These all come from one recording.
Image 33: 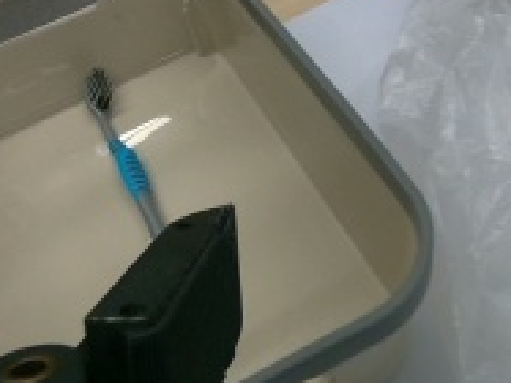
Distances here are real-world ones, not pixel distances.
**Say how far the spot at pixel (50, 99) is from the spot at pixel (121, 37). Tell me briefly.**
Looks like 56 millimetres.

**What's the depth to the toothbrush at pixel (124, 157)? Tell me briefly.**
332 millimetres.

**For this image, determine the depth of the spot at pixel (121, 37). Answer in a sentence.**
I'd say 370 millimetres.

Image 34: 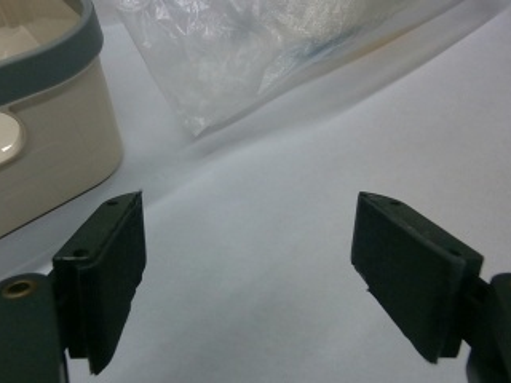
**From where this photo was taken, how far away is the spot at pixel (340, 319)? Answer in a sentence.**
I'd estimate 156 millimetres.

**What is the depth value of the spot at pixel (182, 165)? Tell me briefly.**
211 millimetres, roughly.

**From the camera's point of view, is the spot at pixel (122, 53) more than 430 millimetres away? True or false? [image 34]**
false

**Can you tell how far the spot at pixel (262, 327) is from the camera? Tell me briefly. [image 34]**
Around 152 millimetres.

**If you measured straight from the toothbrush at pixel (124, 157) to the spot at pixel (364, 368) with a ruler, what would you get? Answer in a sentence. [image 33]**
It's about 184 millimetres.

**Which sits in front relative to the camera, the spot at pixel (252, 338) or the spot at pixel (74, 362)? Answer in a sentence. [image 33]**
The spot at pixel (74, 362) is in front.

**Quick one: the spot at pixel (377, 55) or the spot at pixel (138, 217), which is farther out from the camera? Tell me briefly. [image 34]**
Looks like the spot at pixel (377, 55).

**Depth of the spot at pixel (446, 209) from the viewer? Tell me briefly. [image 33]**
286 millimetres.

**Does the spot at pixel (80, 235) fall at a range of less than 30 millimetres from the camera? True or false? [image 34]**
false

